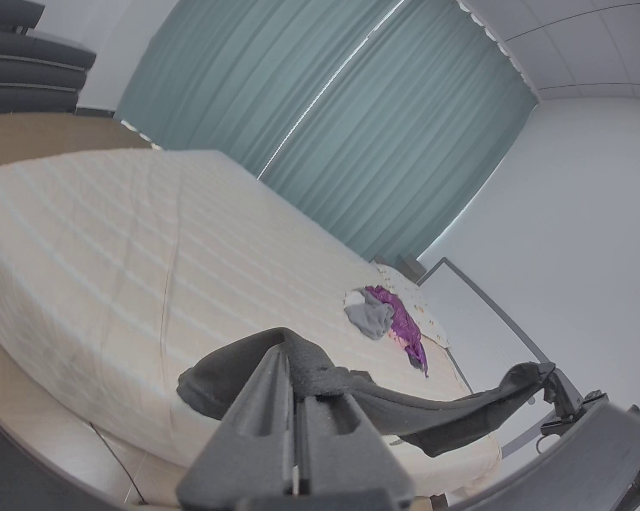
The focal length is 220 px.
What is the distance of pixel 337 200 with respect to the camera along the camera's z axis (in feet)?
6.180

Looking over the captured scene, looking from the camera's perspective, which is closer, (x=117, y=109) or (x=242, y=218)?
(x=242, y=218)

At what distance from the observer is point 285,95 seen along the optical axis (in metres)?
1.467

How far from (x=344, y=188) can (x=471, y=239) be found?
3.855 ft

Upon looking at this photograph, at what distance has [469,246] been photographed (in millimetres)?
1700

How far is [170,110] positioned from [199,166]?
1.184 meters

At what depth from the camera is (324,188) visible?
183.0cm

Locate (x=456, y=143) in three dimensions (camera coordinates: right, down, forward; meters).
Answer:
(1.255, -0.973, 1.702)

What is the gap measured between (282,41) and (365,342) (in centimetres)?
207.8

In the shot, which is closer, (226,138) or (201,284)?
(201,284)

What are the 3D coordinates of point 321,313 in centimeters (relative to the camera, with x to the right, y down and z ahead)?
(0.7, 19.0, 72.8)

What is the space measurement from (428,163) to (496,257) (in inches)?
37.46

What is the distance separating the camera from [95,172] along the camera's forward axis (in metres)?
0.390

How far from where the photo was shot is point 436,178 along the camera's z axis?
6.031 feet

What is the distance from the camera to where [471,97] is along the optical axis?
4.966 feet

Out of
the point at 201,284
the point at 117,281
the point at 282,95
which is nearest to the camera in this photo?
the point at 117,281

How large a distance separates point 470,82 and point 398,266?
188.2 cm

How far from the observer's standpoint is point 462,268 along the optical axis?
5.418 feet

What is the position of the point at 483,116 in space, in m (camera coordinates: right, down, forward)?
(1.564, -1.238, 1.586)

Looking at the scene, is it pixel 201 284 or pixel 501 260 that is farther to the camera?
pixel 501 260

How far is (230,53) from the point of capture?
1.267 m

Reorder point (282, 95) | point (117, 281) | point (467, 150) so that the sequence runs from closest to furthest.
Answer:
point (117, 281)
point (282, 95)
point (467, 150)

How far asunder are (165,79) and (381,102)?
1.872 meters
